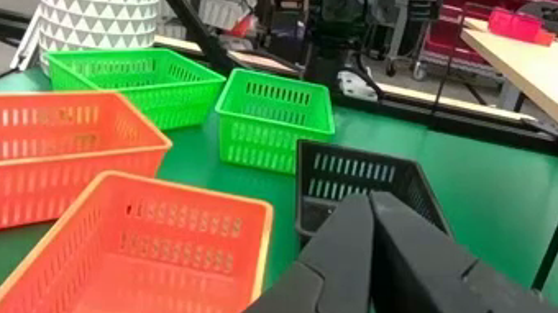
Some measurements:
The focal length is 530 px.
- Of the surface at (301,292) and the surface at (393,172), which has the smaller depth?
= surface at (301,292)
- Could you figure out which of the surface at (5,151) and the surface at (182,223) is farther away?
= surface at (5,151)
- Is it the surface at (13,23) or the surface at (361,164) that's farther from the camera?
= surface at (13,23)
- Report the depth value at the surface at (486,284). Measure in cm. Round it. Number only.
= 7
